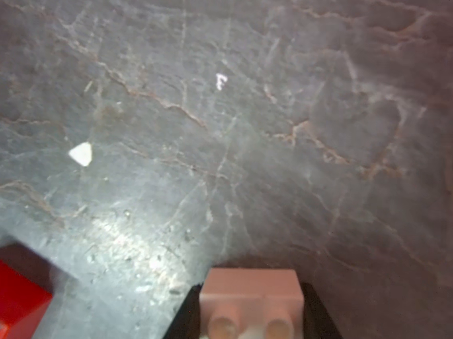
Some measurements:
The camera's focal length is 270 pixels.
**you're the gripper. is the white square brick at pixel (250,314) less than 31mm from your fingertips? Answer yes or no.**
Yes.

